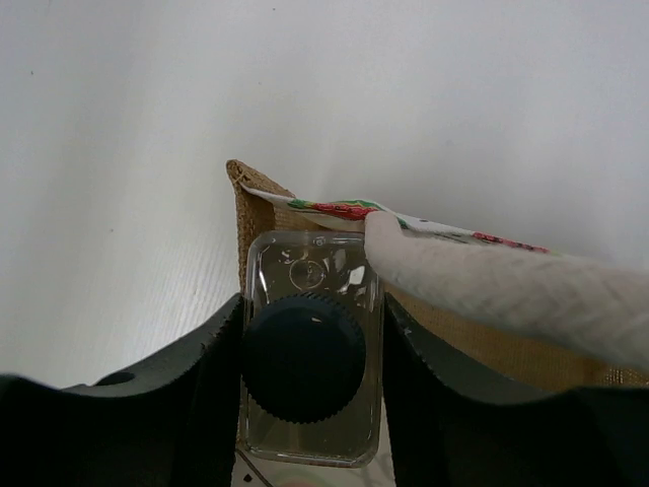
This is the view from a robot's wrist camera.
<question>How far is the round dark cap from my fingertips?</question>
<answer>1.8 inches</answer>
